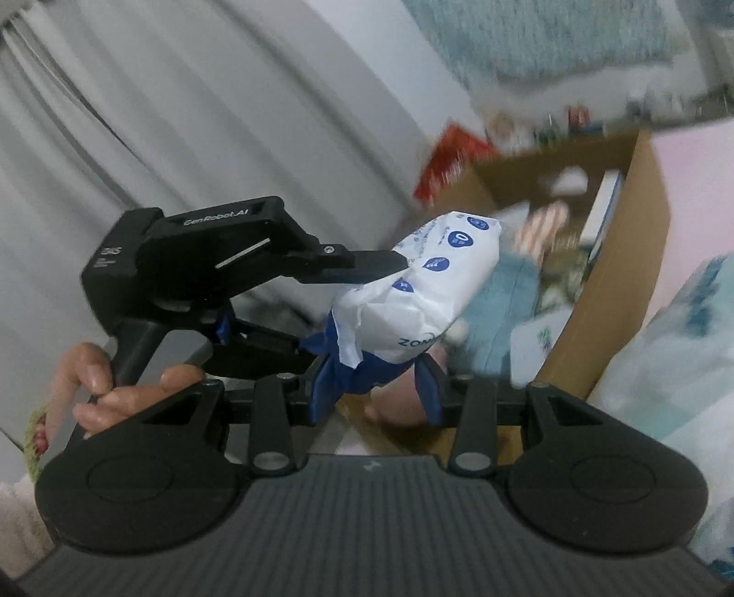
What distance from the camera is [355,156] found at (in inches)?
63.69

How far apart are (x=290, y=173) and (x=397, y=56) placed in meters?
0.842

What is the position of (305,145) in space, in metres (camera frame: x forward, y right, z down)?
(1.484, -0.295, -0.670)

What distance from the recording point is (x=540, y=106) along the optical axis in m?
1.496

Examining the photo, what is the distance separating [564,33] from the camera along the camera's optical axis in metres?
1.070

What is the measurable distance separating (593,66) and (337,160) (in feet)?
4.483

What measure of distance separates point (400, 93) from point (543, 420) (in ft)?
5.658

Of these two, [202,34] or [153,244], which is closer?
[153,244]

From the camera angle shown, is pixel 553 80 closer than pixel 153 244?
No

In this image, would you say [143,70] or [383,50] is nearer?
[143,70]

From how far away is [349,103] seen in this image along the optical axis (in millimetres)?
1480

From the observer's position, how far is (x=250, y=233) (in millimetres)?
146

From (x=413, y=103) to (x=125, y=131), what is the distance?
1336mm

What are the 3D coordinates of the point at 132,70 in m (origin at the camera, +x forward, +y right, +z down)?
(1.015, -1.039, -0.964)

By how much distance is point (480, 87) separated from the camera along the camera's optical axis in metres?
1.616

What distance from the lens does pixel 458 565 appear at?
34 mm

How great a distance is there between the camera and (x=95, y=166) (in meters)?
1.004
